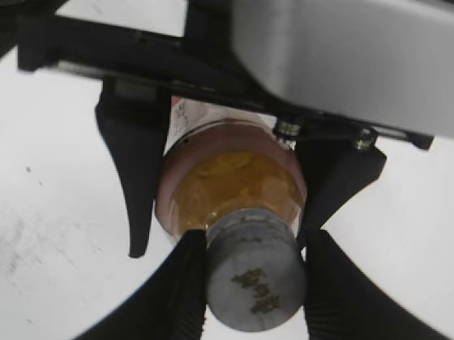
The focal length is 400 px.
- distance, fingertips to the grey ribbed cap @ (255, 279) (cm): 2.3
